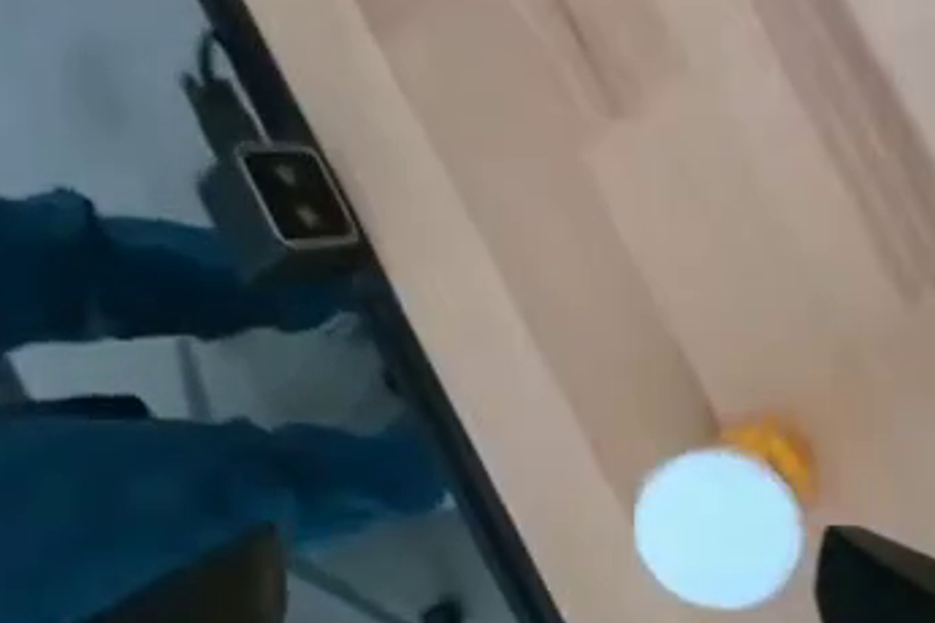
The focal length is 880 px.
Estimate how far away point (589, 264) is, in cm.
31.1
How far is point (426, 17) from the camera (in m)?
0.323
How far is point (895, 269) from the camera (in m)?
0.265
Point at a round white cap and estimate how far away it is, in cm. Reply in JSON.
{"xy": [716, 505], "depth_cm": 24.1}
